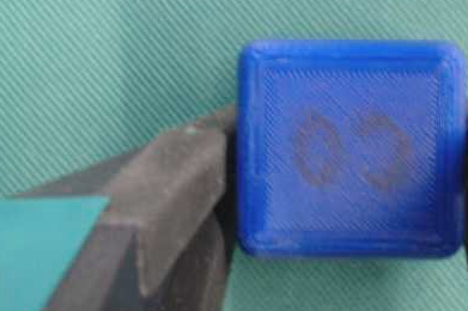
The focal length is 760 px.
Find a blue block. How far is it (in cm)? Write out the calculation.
Pixel: (350, 148)
Opposite edges: (237, 148), (463, 149)
Span in pixels = √((463 − 237)² + (149 − 148)²) = 226 px
Physical span ≈ 4.1 cm
Depth = focal length × physical span / span in pixels = 760 × 4.1 / 226 = 13.8 cm
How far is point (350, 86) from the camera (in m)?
0.14
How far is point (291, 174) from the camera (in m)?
0.14
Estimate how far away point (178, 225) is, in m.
0.12
